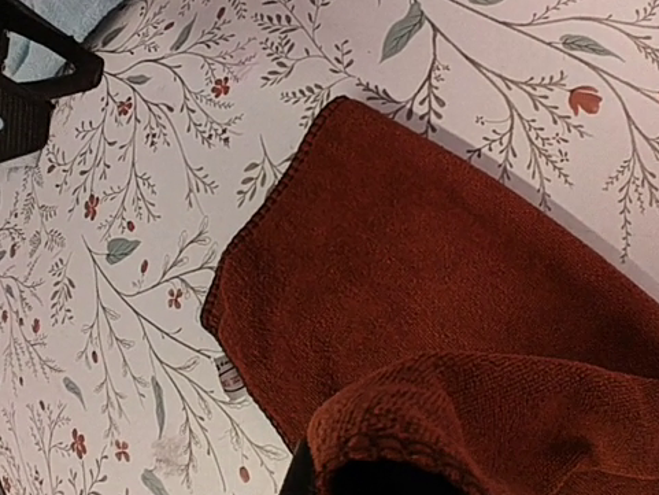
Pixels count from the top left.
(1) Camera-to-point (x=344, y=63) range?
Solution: 233mm from the camera.
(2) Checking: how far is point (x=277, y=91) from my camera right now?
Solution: About 247mm from the camera.
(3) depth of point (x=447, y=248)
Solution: About 187mm from the camera.
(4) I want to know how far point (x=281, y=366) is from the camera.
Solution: It's 206mm away.
